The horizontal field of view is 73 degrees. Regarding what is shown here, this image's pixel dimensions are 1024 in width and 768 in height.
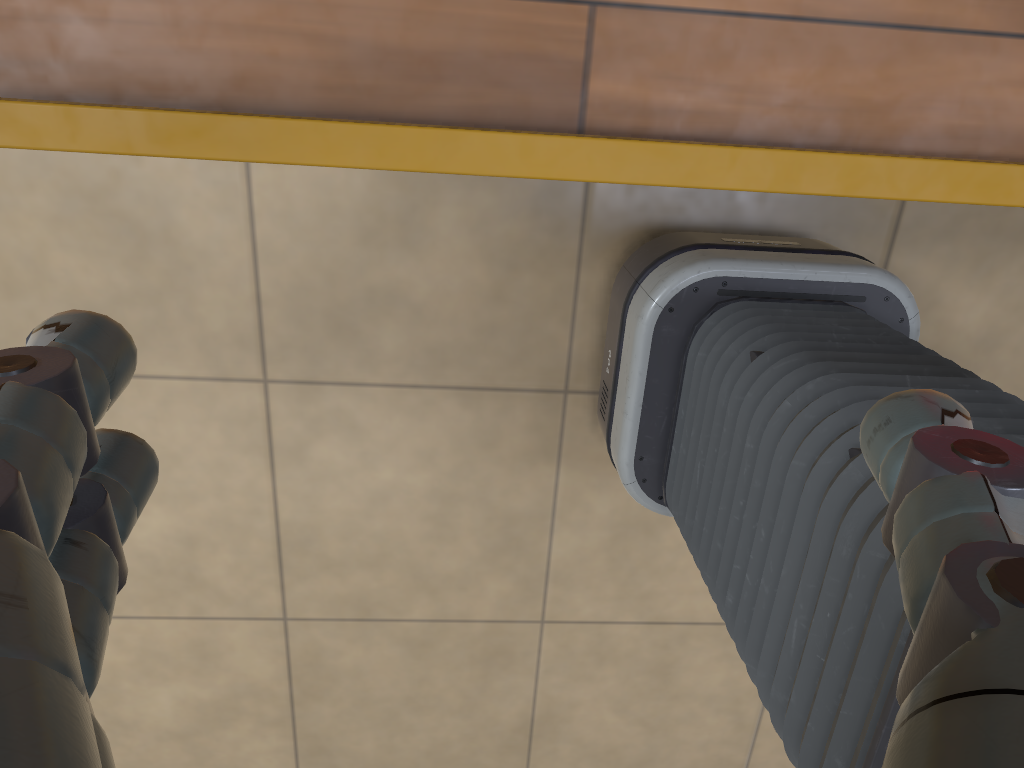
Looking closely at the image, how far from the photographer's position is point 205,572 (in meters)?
1.55

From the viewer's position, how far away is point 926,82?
419 mm

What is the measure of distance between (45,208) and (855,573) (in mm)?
1366

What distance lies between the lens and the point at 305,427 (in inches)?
56.05

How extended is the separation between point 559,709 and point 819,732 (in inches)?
47.60

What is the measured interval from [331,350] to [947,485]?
133.1 centimetres

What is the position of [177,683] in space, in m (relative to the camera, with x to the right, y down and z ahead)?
(-0.802, 0.718, 1.673)

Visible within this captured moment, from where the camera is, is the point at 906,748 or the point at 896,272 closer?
the point at 906,748

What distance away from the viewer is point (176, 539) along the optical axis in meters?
1.51

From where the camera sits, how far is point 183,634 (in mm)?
1616

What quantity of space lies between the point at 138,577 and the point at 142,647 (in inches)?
7.99

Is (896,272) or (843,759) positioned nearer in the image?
(843,759)

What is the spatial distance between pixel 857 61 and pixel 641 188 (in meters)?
0.87

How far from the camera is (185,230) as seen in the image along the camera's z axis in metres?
1.26

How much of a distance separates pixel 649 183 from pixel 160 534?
1.45 metres

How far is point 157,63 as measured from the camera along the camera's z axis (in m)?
0.39

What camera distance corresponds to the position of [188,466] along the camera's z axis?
4.738 ft

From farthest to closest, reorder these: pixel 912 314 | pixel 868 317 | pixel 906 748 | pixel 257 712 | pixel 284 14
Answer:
pixel 257 712
pixel 912 314
pixel 868 317
pixel 284 14
pixel 906 748

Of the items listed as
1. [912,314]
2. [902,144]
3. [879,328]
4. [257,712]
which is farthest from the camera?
[257,712]

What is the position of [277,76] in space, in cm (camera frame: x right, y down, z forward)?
(-13.4, -17.6, 39.9)

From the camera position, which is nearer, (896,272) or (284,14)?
(284,14)

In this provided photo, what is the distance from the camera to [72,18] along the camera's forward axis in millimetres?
382

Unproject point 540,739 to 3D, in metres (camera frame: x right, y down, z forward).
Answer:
(0.074, 0.925, 1.814)
